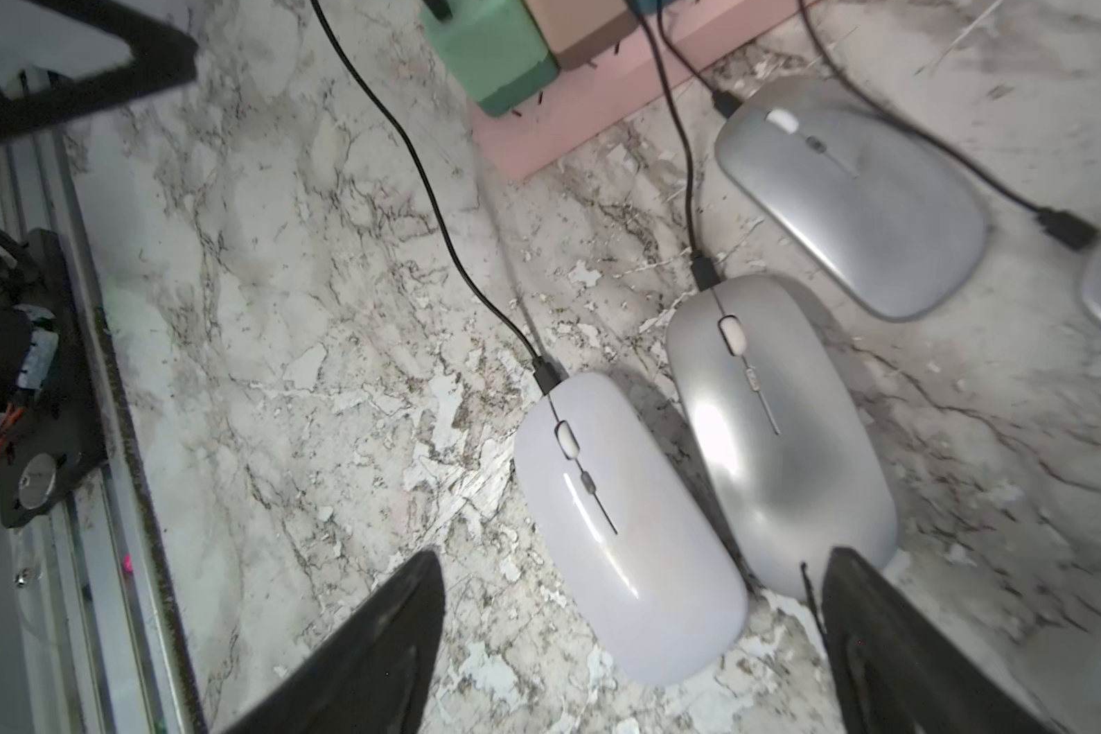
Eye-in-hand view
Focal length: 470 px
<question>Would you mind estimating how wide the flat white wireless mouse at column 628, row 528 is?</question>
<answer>5.5 centimeters</answer>
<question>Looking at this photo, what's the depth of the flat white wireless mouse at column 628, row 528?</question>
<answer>16.5 centimeters</answer>
